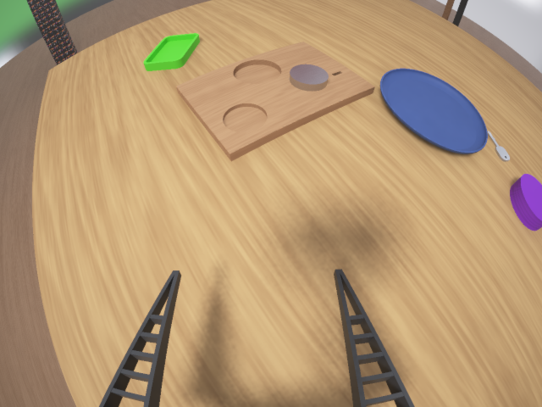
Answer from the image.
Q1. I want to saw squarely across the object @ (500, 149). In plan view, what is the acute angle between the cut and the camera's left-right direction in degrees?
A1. 9

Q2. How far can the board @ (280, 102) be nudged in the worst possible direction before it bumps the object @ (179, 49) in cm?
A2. 5

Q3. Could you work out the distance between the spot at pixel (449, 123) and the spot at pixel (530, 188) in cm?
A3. 12

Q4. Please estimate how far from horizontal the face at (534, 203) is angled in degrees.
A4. 0

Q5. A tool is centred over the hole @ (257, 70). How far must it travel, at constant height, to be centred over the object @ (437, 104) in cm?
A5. 21

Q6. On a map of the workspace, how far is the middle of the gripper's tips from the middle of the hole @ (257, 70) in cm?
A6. 22

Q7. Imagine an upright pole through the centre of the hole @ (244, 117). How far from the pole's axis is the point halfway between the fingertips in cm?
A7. 15

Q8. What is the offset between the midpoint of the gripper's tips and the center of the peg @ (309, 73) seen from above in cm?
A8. 21

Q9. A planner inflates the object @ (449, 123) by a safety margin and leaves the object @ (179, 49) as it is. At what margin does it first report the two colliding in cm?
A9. 24

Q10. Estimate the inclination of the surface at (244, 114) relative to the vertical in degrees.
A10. 90

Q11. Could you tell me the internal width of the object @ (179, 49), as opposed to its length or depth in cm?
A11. 5

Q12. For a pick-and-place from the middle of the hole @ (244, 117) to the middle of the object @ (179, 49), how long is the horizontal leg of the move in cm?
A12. 19

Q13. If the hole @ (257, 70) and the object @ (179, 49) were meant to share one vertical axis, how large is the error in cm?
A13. 14

